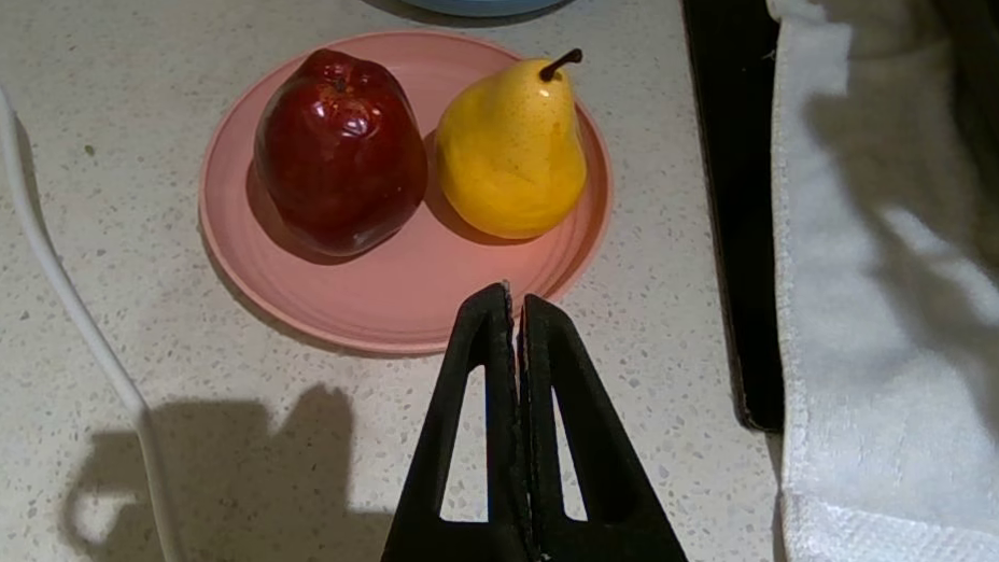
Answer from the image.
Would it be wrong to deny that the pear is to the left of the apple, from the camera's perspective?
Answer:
no
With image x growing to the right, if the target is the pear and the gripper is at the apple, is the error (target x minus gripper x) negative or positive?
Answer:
positive
